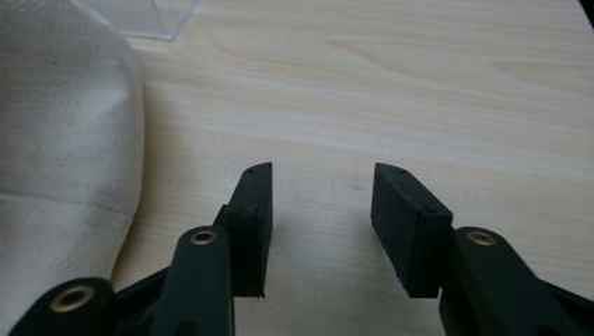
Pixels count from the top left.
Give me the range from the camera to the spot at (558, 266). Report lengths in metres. 0.10 m
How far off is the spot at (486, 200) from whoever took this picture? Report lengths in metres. 0.11 m
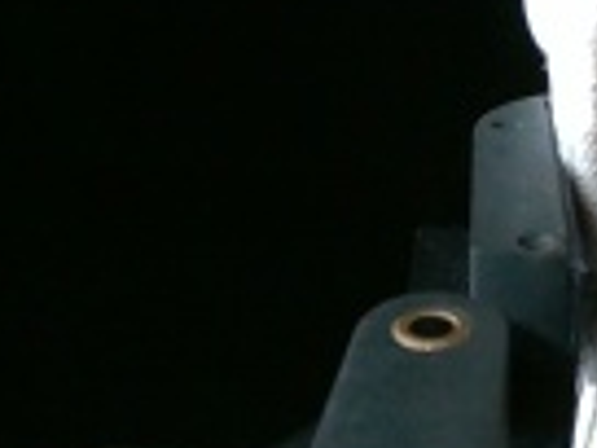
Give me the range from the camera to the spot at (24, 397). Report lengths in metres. 1.19 m
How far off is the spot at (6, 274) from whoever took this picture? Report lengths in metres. 1.15 m
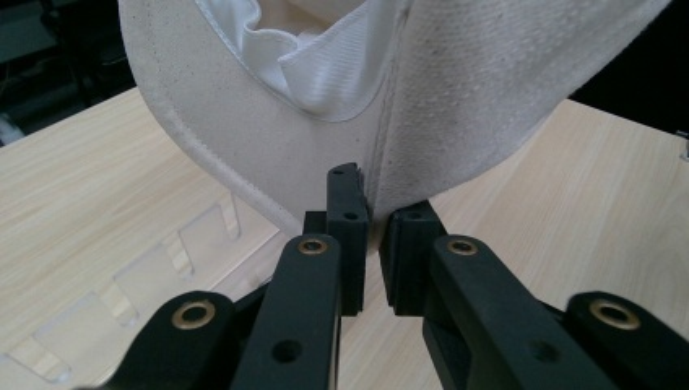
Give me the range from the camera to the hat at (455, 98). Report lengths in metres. 0.07 m
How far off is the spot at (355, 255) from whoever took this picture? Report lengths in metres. 0.09 m
